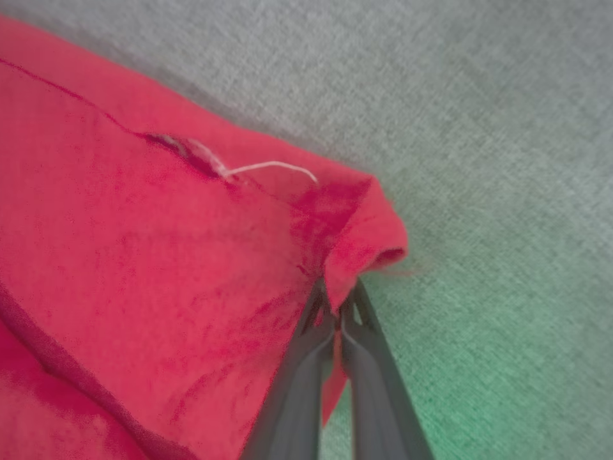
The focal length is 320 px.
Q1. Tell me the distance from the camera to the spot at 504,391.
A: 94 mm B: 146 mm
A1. A

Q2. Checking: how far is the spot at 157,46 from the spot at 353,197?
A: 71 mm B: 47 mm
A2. A

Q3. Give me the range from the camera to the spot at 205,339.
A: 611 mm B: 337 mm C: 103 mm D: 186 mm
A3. C

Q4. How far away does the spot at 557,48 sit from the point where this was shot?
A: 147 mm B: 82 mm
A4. B

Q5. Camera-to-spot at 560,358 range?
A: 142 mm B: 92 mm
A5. B

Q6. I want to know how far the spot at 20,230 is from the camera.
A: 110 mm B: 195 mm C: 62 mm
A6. A

